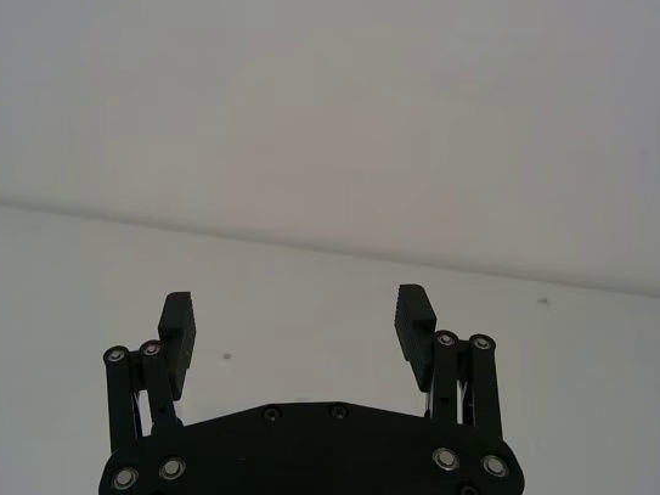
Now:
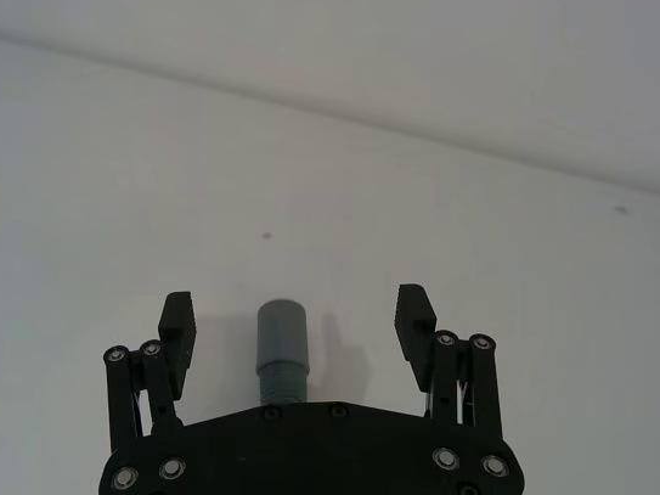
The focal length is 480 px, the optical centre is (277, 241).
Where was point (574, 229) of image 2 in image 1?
[501, 327]
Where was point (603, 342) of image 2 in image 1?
[551, 427]
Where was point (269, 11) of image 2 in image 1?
[207, 160]
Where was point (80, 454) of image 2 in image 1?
out of view
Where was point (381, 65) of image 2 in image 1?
[310, 199]
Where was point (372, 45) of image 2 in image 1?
[300, 184]
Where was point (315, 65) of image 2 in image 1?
[251, 203]
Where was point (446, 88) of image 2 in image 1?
[369, 215]
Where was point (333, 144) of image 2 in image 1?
[275, 271]
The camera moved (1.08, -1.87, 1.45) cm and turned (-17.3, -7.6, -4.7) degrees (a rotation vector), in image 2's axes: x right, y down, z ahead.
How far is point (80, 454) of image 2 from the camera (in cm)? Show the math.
In image 1: out of view, so can't triangulate
Depth ≈ 25.1 cm
